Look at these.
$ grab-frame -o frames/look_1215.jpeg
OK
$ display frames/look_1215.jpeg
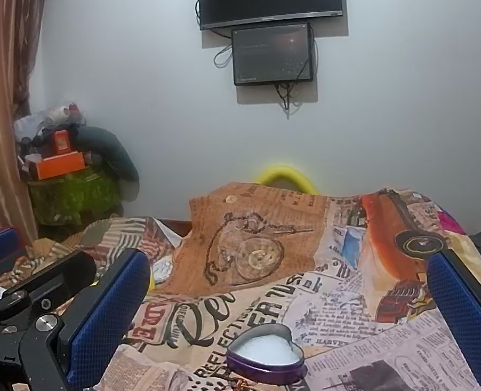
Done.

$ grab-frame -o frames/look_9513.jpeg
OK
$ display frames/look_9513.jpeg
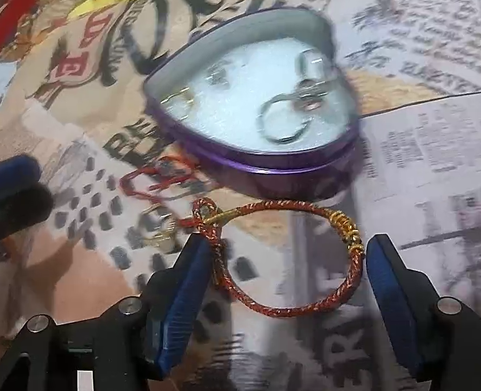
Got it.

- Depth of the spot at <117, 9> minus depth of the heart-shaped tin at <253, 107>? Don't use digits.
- twelve centimetres
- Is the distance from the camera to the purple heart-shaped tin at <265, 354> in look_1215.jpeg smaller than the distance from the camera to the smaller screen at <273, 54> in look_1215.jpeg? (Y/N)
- Y
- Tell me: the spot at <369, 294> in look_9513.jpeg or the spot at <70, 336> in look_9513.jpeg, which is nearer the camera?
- the spot at <70, 336> in look_9513.jpeg
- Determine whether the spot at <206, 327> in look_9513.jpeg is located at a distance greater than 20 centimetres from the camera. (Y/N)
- N
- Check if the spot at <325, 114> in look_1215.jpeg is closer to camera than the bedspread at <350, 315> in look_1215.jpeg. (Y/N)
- N
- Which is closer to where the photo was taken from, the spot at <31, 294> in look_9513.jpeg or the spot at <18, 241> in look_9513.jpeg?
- the spot at <31, 294> in look_9513.jpeg
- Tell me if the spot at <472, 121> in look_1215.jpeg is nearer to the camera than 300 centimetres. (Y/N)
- Y
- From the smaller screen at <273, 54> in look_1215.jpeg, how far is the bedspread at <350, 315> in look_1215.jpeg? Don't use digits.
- one hundred thirty-one centimetres
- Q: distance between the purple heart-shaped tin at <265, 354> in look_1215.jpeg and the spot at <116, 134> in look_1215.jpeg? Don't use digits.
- one hundred eighty-three centimetres
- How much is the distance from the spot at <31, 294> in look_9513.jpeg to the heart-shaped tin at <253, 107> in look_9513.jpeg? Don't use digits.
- fourteen centimetres
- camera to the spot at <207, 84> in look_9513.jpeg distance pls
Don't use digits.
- sixteen centimetres
